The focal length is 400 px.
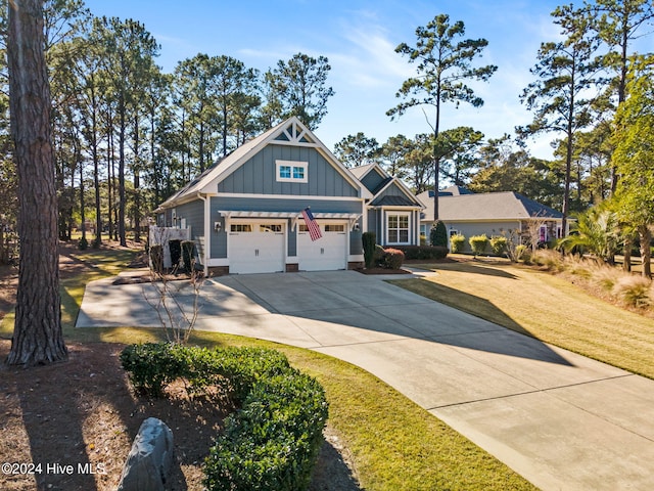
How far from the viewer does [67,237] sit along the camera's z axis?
121 feet

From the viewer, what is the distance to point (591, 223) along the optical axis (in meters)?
17.8

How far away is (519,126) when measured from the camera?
2472cm

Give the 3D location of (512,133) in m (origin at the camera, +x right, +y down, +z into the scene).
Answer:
(12.06, -7.28, 26.22)

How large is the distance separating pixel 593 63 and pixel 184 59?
30171 millimetres

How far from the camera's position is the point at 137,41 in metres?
29.6

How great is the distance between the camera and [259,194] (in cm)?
1614

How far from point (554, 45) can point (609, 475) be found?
24875mm

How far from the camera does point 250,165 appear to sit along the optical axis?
16.0 meters

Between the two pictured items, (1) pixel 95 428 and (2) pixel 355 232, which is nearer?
(1) pixel 95 428

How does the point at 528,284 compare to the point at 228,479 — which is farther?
the point at 528,284

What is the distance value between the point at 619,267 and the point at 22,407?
2031 centimetres

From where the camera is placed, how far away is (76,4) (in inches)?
923

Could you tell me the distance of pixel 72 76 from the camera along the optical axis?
2669 centimetres

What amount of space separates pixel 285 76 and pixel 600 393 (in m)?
33.1

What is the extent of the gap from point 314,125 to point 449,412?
3227 cm

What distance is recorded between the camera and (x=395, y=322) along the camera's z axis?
9453 mm

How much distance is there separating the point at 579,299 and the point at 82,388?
1389cm

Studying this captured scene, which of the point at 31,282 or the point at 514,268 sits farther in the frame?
the point at 514,268

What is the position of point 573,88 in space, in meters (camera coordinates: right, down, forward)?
(14.05, -8.93, 22.95)

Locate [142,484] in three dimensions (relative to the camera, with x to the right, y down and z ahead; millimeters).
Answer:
(-1415, 1830, 3092)

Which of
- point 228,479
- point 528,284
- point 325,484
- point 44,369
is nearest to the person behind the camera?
point 228,479

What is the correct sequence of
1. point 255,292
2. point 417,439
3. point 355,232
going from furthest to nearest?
point 355,232
point 255,292
point 417,439
